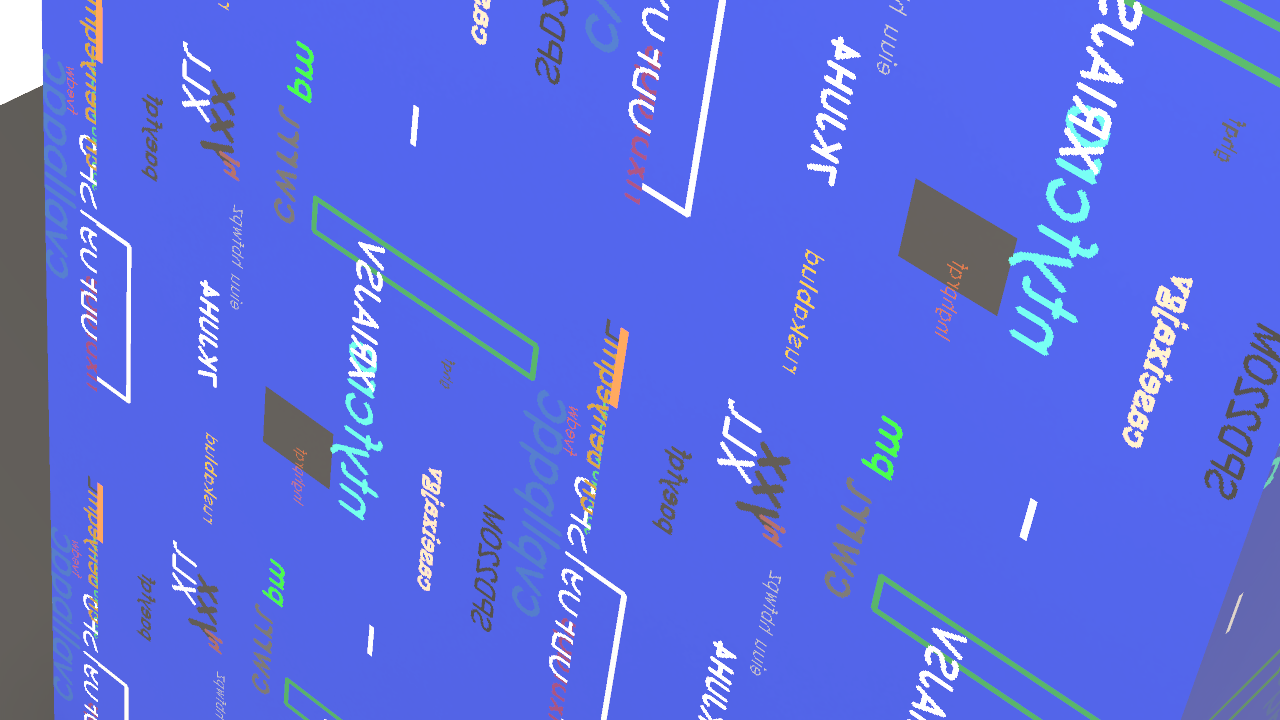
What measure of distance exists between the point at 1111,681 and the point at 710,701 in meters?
0.066

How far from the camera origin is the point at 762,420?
34.4 centimetres

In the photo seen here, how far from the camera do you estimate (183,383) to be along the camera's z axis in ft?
1.389

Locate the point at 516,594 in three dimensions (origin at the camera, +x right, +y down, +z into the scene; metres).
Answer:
(-0.016, 0.031, 0.393)

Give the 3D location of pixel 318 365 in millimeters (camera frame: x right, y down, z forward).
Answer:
(-43, 1, 399)

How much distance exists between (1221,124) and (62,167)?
193 mm

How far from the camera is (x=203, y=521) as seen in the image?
43.7cm

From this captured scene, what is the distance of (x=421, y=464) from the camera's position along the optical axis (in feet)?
1.291

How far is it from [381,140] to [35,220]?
282mm

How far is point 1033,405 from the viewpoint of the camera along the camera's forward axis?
314 mm

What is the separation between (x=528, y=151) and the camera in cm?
34.9

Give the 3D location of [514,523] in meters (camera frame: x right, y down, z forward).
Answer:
(-0.016, 0.021, 0.386)

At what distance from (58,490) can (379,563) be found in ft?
0.245

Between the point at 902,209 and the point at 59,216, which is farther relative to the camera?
the point at 59,216

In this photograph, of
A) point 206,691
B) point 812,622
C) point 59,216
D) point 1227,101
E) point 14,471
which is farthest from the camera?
point 14,471

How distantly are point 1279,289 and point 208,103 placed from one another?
0.158 metres

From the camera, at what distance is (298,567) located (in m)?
0.426

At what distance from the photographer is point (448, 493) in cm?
39.3

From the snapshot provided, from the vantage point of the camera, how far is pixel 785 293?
331mm

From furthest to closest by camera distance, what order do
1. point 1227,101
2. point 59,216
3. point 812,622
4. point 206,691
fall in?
point 206,691
point 59,216
point 812,622
point 1227,101

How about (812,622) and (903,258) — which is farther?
(812,622)

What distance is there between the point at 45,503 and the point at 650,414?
9.59 inches

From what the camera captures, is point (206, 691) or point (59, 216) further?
point (206, 691)
